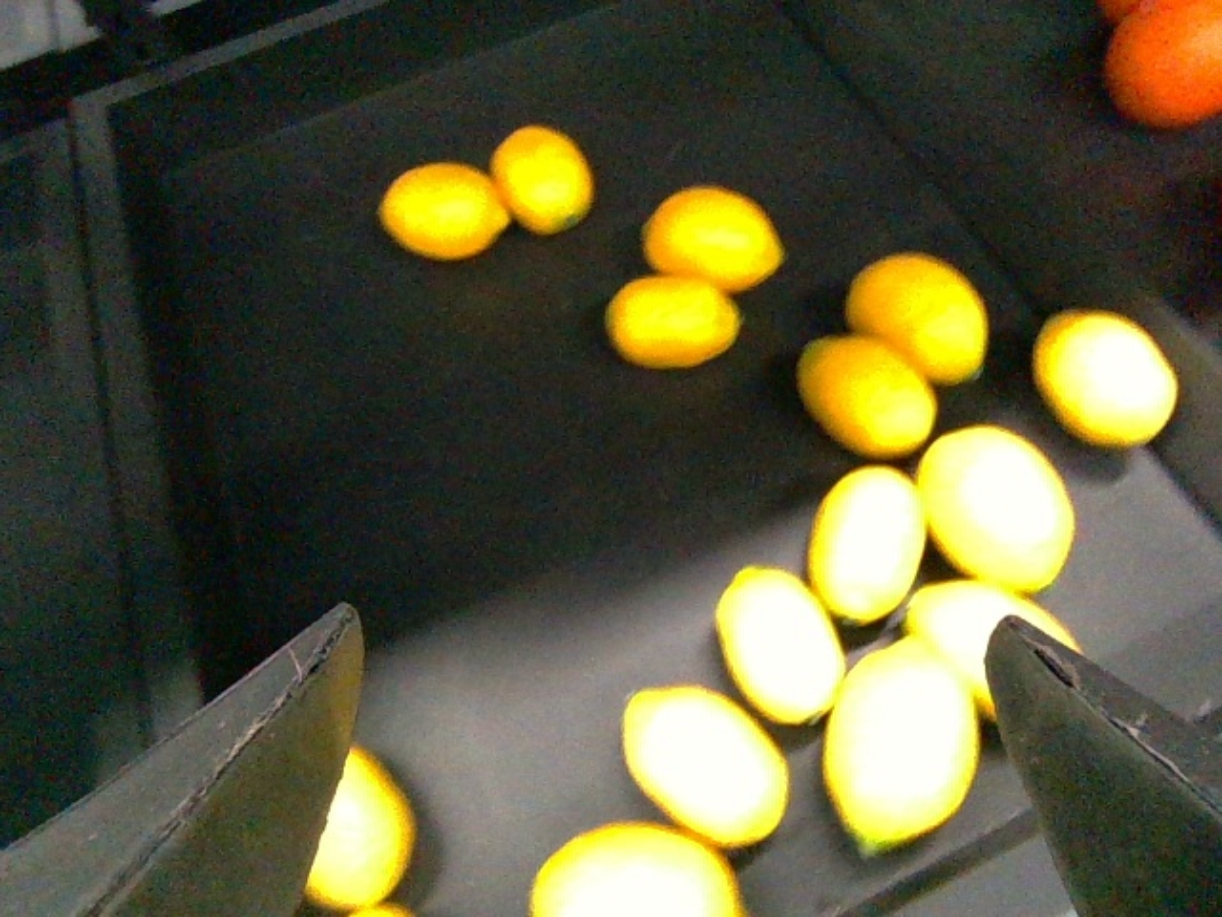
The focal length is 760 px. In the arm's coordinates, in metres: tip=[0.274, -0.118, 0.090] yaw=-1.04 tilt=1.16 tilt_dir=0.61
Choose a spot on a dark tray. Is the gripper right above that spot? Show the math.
Dark tray: pixel (384, 480)
Spot straight below the gripper: (726, 896)
Error right in the picture ≈ -0.197 m
Error up in the picture ≈ 0.233 m
Picture right, in the arm's axes = (cos(yaw), sin(yaw)) = (cos(-1.04), sin(-1.04)) = (0.506, -0.862)
Picture up, in the arm's axes = (-sin(yaw), cos(yaw)) = (0.862, 0.506)
Move = error right * picture right + error up * picture up = -0.197 * (0.506, -0.862) + 0.233 * (0.862, 0.506) = (0.101, 0.288) m
Goal = tip + move = (0.274, -0.118) + (0.101, 0.288) = (0.375, 0.170) m
Length of the move = sqrt(0.101^2 + 0.288^2) = 0.305 m
Lined up (within 0.02 m)? 0.305 >= 0.02, so no
